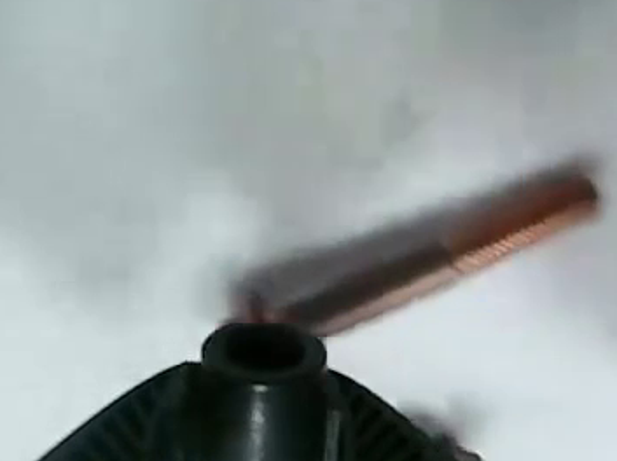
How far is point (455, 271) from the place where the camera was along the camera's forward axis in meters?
0.147

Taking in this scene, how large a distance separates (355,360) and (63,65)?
7.7cm

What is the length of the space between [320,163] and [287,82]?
0.015m

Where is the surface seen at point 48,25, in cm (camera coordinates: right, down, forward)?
(-4.2, -3.3, 12.9)

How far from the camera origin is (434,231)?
148 mm

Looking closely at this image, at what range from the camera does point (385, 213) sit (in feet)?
0.478

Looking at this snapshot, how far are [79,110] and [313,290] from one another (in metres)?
0.053

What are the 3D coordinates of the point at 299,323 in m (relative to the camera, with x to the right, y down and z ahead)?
(-0.002, 0.018, 0.148)

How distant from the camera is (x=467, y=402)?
6.40 inches

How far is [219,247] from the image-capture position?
146 mm

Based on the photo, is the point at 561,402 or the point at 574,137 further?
the point at 561,402

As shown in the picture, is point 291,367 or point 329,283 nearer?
point 291,367

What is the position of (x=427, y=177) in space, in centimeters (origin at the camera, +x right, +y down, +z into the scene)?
(2.1, -1.0, 14.4)

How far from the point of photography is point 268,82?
5.32 inches

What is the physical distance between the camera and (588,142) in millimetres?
144

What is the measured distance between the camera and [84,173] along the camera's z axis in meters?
0.139

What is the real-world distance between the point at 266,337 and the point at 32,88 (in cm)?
5.7

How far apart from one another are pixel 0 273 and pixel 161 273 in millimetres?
29

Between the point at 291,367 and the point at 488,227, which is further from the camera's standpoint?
the point at 488,227

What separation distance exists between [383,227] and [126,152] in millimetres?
48

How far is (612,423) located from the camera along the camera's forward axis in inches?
6.59
